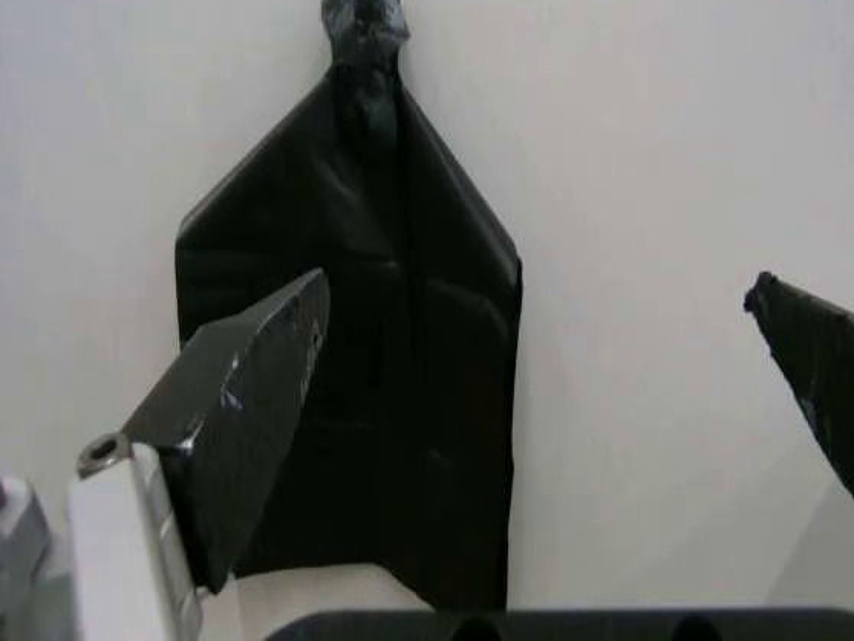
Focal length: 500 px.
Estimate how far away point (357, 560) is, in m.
0.49
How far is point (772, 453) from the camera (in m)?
0.45
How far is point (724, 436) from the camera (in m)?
0.45
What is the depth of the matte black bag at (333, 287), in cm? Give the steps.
Physical span ≈ 28.9 cm
Edges: (178, 287), (521, 287)
Apparent span = 521 - 178 = 343 px
Depth = focal length × physical span / apparent span = 500 × 28.9 / 343 = 42.1 cm
